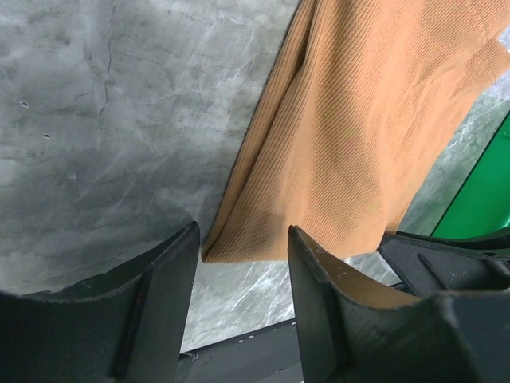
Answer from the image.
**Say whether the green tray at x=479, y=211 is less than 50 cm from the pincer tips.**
yes

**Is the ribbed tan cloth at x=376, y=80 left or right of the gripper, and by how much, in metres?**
right: 0.06 m

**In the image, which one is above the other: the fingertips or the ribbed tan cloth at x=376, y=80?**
the ribbed tan cloth at x=376, y=80

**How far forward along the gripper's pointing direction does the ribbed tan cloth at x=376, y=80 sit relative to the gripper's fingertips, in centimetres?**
about 5 cm

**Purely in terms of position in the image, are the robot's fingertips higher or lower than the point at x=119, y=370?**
higher

